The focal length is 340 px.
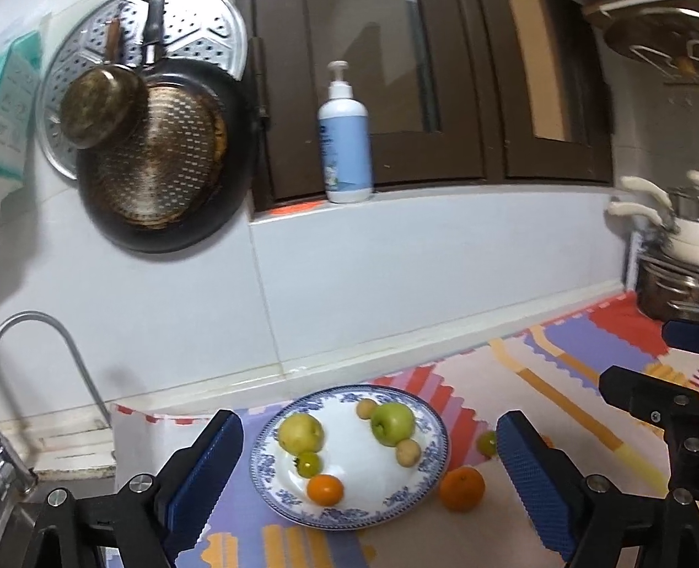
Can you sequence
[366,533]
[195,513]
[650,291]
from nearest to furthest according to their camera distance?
[195,513], [366,533], [650,291]

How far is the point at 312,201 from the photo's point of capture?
437 millimetres

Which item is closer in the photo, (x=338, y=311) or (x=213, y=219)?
(x=213, y=219)

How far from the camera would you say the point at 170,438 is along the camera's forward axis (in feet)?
1.180

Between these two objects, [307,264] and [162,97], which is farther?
[307,264]

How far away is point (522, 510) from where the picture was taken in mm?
220

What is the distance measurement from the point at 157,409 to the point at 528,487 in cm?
45.5

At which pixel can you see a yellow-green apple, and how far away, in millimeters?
(300, 433), 322 millimeters

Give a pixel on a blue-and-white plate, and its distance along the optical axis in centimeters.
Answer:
[375, 481], 28.7 centimeters

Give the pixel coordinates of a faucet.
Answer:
(69, 339)

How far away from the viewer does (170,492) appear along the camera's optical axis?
2.48 inches

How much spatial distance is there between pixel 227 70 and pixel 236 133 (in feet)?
0.294

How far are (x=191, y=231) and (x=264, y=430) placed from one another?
0.794 feet

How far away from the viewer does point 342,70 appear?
36.3 centimetres

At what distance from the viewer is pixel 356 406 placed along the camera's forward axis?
38.6cm

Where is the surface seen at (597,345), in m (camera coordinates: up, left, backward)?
(-0.090, -0.406, -0.441)

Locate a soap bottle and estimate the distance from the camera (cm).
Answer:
(344,139), 37.7 cm

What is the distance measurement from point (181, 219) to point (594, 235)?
0.658 metres

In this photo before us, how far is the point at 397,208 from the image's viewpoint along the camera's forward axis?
40.9 centimetres

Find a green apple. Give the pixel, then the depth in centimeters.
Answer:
(393,423), 31.8 centimeters

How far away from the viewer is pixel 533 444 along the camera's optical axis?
0.255 ft

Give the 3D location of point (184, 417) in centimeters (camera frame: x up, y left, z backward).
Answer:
(-17.0, 22.2, -38.6)
